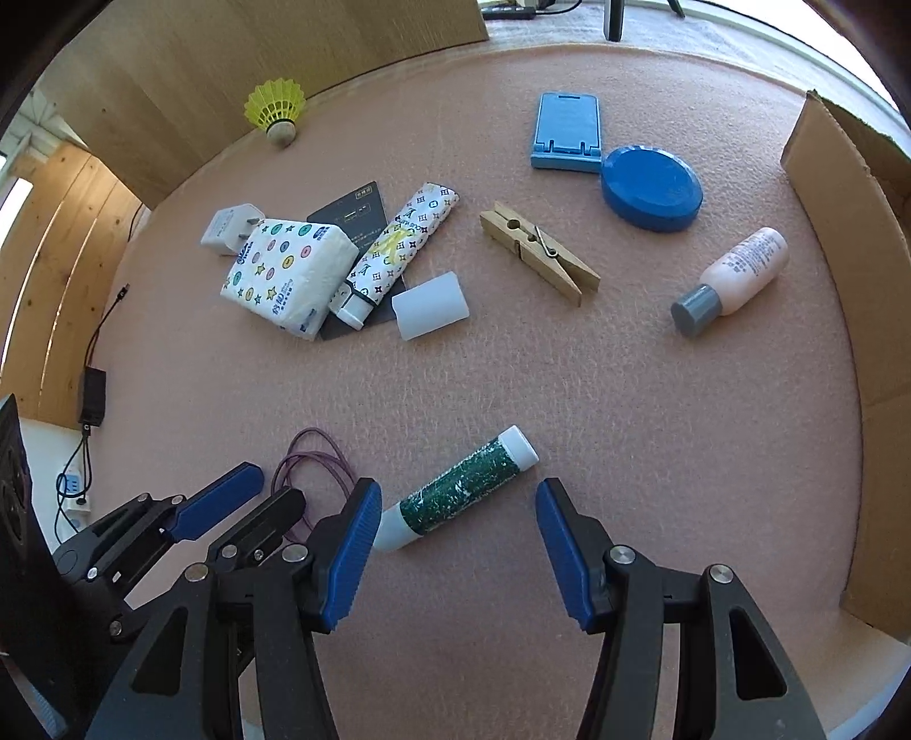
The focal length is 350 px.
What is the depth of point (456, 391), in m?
0.153
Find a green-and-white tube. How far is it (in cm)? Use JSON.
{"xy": [461, 489], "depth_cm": 12.9}
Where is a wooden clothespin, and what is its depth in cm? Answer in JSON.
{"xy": [538, 253], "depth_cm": 14.1}
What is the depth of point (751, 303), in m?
0.117
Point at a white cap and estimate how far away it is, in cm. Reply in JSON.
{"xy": [430, 307], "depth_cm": 15.2}
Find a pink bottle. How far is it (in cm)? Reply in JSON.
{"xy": [734, 276], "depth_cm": 10.7}
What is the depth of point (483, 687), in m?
0.125
